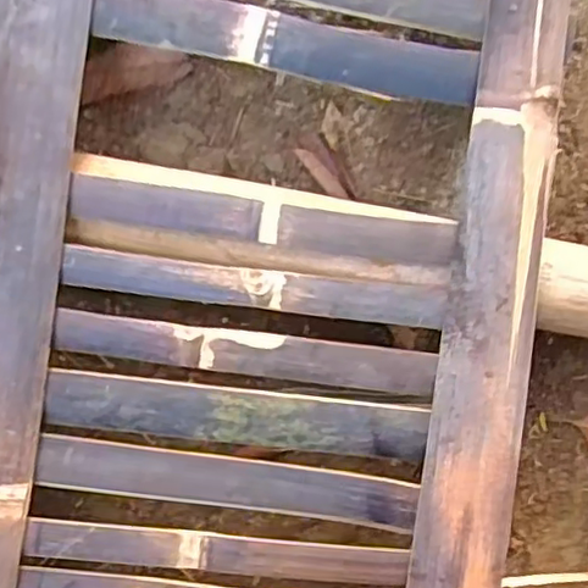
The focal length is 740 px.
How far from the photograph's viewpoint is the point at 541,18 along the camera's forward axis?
1.453ft

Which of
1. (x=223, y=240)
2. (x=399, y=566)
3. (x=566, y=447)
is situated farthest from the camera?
(x=566, y=447)

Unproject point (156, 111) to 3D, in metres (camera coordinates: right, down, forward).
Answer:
(-0.086, -0.116, 0.521)

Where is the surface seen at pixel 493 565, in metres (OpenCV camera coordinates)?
(0.116, 0.159, 0.407)

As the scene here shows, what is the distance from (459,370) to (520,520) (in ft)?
0.545

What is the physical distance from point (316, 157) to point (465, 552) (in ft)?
0.892

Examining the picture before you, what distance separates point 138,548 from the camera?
0.426 metres

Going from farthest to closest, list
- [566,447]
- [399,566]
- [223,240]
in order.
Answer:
1. [566,447]
2. [223,240]
3. [399,566]

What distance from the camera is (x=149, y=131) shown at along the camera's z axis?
0.517 meters

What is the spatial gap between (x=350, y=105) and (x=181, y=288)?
0.177m

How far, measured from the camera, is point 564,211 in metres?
0.516

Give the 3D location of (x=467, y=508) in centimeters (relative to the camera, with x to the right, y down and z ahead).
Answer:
(10.1, 12.4, 41.0)

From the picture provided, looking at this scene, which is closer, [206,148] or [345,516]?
[345,516]

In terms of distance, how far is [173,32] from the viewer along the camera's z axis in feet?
1.514

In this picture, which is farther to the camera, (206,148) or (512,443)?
(206,148)

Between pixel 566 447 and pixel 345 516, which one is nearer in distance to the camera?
pixel 345 516

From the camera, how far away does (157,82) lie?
518 mm

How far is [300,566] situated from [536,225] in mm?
245

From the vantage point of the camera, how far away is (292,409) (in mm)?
431

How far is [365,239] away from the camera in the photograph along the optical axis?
0.454 meters

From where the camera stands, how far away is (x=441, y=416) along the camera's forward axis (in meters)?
0.422

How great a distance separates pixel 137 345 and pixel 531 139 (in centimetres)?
26.0

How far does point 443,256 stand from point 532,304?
0.061m
